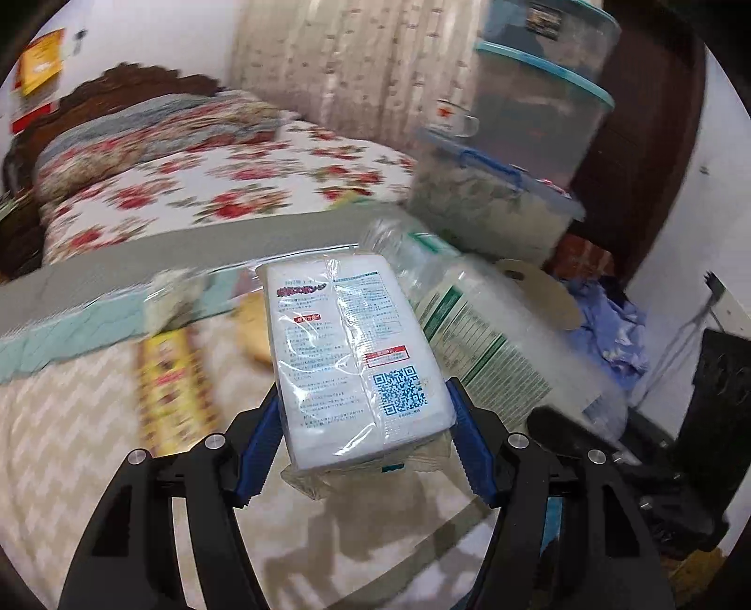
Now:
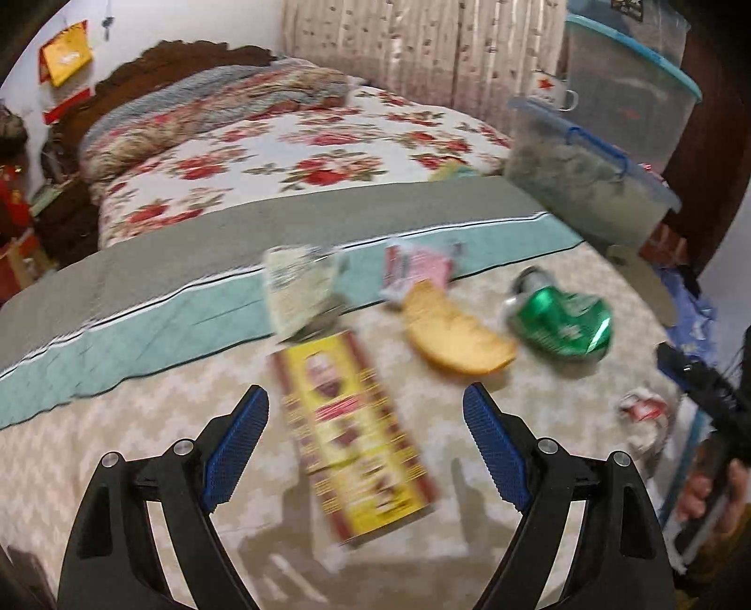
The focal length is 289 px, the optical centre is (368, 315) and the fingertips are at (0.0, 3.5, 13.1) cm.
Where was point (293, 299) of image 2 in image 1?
[163, 306]
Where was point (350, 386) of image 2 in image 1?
[179, 363]
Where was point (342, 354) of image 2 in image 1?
[181, 341]
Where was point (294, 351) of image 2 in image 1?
[152, 340]
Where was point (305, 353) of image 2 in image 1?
[158, 341]
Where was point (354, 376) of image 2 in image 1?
[183, 356]
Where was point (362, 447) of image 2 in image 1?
[177, 404]
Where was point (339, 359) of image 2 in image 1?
[177, 345]
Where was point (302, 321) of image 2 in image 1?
[164, 321]
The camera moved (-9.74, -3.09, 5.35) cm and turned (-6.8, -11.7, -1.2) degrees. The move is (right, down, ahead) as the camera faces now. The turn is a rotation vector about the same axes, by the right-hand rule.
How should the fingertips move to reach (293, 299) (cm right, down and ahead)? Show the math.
Same point in image 1: (163, 306)
Lens distortion: too large to triangulate
Depth ≈ 22.3 cm
Right of the camera ≈ -6.0 cm
Down from the camera ≈ -1.3 cm
Offset = (right, down, depth) − fingertips = (-6.0, -1.3, 22.3) − (0.0, 3.5, 13.1) = (-6.0, -4.8, 9.2) cm
Between the fingers? no
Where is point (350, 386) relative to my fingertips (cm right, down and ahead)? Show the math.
Same point in image 1: (179, 363)
Lens distortion: too large to triangulate
Depth ≈ 16.7 cm
Right of the camera = (x − centre x) × depth ÷ focal length = (350 − 368) × 16.7 ÷ 289 = -1.0 cm
Down from the camera = (y − centre y) × depth ÷ focal length = (386 − 315) × 16.7 ÷ 289 = 4.1 cm
Offset = (right, down, depth) − fingertips = (-1.0, 4.1, 16.7) − (0.0, 3.5, 13.1) = (-1.0, 0.6, 3.6) cm
Between the fingers? no
